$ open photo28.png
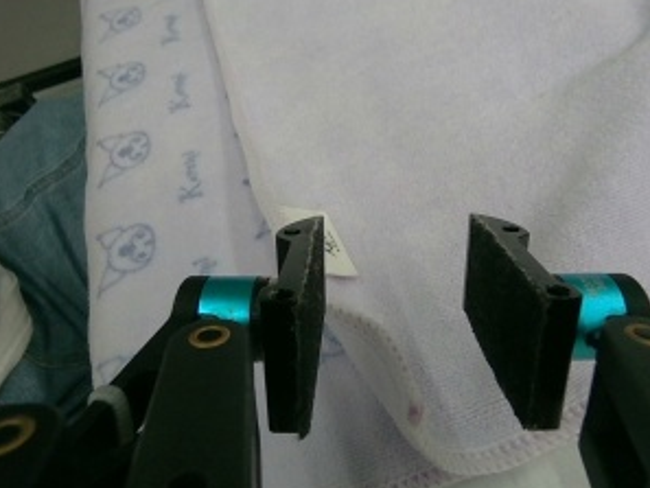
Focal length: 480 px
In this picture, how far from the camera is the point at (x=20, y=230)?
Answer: I'd estimate 330 mm.
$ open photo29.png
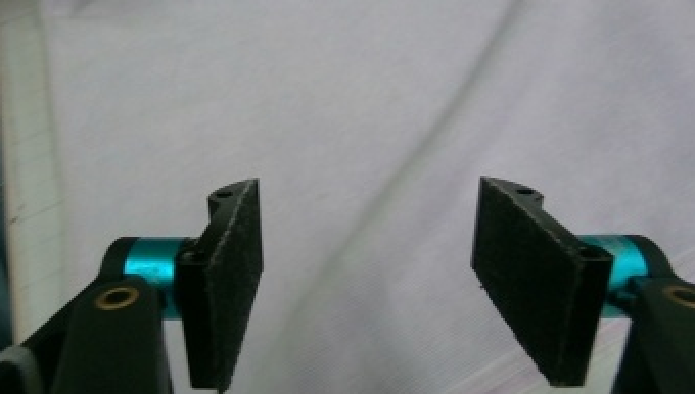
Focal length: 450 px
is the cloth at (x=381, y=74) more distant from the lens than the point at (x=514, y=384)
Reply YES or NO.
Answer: YES
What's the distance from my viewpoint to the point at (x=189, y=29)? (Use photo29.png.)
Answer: The point at (x=189, y=29) sits about 282 mm away.
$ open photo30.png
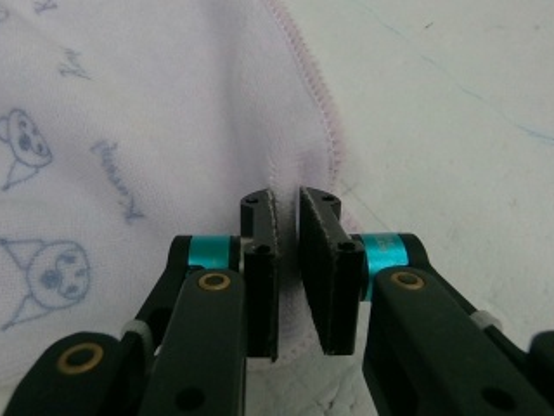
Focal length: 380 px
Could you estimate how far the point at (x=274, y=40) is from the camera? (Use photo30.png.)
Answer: Close to 121 mm.
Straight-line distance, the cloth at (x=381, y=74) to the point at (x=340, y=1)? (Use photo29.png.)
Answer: The distance is about 78 mm.
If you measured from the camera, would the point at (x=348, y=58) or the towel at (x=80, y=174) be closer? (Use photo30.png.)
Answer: Closer: the towel at (x=80, y=174)
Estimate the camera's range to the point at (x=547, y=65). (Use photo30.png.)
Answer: It's 149 mm away.
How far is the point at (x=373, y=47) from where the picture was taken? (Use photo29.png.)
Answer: It's roughly 254 mm from the lens.
